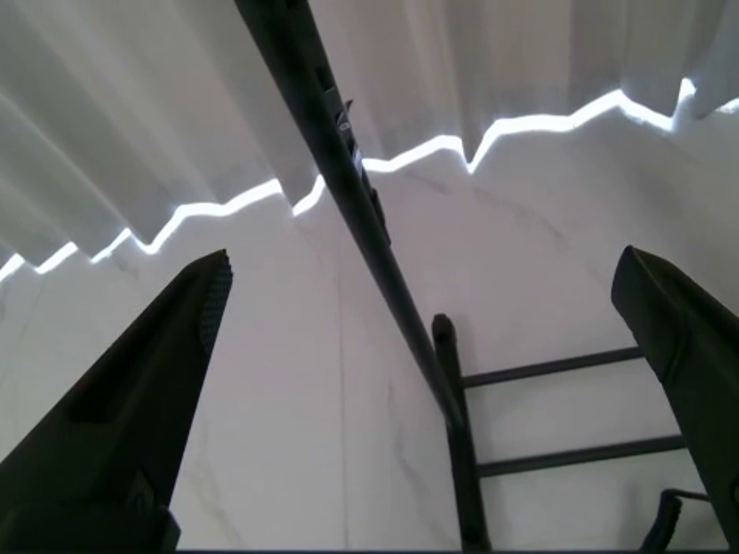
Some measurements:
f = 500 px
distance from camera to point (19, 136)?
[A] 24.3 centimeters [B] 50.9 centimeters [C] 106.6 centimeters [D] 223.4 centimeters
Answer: C
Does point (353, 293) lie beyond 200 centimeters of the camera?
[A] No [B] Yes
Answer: A
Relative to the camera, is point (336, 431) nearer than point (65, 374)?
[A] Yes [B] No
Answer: A
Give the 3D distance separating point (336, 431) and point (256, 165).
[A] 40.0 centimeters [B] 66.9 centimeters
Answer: B
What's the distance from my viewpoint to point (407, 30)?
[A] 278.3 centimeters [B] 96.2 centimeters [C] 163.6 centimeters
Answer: B
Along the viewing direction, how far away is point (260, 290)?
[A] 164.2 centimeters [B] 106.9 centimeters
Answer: B
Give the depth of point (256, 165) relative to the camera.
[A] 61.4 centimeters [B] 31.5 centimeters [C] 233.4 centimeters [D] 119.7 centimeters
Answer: D
